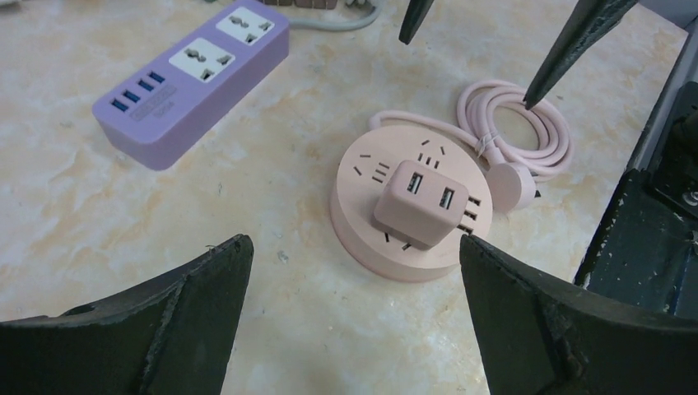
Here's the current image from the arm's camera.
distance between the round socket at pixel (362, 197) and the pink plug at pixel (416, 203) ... 0.05 m.
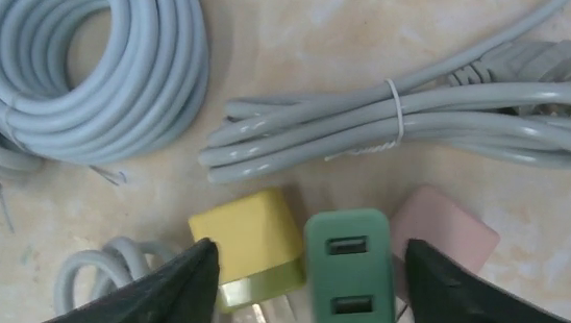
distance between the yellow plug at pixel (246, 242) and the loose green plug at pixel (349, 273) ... 0.06 m.
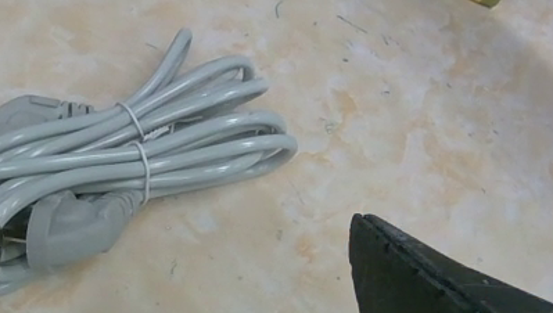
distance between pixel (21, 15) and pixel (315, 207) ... 0.20 m.
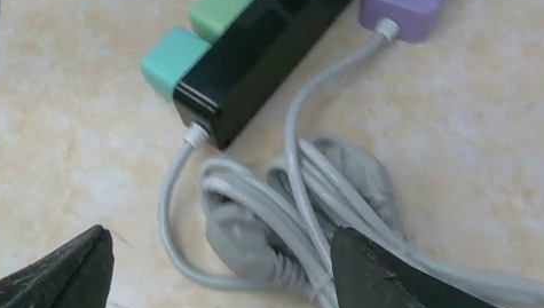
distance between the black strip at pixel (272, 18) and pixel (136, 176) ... 0.13 m.
